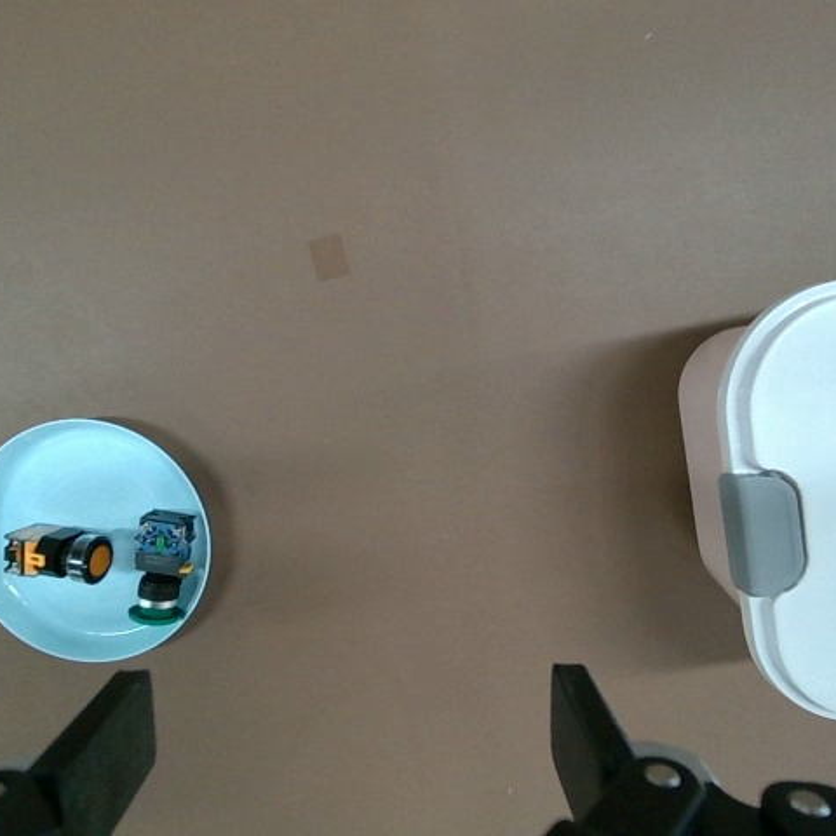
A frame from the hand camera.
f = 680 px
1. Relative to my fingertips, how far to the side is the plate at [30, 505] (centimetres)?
26.9 centimetres to the left.
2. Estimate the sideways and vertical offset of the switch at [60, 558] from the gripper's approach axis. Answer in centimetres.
23.0 centimetres to the left and 5.9 centimetres down.
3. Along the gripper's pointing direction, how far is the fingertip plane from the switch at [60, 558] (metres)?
~0.306 metres.
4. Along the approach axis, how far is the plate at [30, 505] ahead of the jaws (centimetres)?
~34.1 centimetres.
